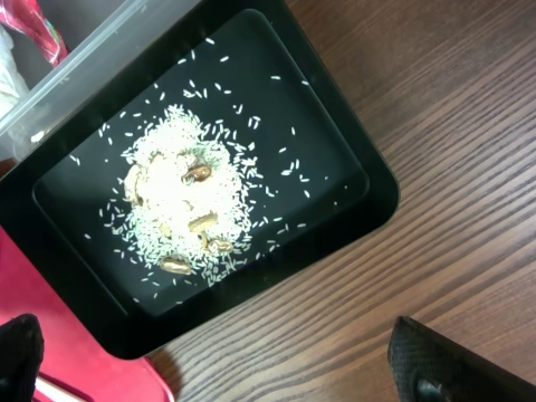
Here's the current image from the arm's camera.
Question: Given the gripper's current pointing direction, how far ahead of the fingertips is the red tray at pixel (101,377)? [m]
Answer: Around 0.188 m

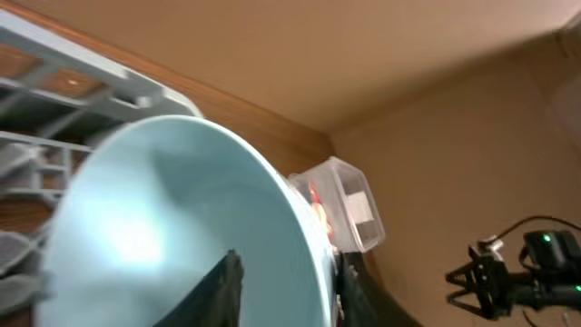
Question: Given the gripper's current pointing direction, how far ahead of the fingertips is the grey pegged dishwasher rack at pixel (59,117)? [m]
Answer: Around 0.110 m

